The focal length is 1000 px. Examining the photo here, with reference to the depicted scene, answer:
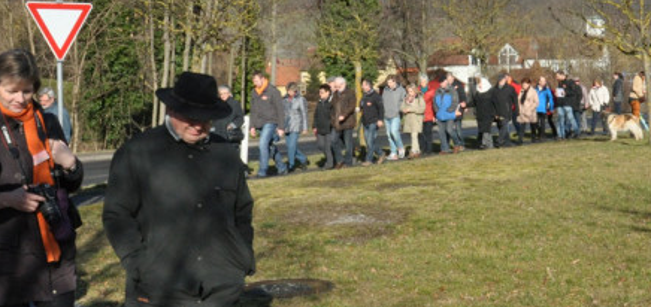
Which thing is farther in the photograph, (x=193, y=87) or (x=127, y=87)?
(x=127, y=87)

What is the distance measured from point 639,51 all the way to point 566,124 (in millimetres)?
5079

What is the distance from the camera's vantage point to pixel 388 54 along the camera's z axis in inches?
1964

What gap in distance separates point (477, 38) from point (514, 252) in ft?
130

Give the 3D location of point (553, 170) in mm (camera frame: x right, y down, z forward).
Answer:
(3666, 275, 16445)

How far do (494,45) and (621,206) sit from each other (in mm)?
38887

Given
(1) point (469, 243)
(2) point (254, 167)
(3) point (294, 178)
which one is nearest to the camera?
(1) point (469, 243)

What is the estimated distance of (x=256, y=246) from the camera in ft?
35.1

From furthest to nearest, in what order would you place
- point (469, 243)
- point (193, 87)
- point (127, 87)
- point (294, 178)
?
point (127, 87)
point (294, 178)
point (469, 243)
point (193, 87)

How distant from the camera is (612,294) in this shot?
301 inches

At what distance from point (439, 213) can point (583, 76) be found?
1879 inches

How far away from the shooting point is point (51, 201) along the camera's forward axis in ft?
15.4

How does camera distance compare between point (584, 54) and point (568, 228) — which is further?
point (584, 54)

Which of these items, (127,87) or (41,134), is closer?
(41,134)

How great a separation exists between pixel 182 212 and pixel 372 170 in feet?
44.4

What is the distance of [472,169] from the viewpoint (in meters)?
17.4

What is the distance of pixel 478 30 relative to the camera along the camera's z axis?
4820 centimetres

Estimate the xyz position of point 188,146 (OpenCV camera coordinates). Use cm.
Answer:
(-63, -3, 459)

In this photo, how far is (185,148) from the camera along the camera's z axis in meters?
4.58

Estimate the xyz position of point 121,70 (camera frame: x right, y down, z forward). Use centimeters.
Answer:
(-698, -284, 3405)

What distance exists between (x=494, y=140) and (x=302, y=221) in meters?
15.2

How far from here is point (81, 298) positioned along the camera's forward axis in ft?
28.5

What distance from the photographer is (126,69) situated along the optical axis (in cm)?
3412
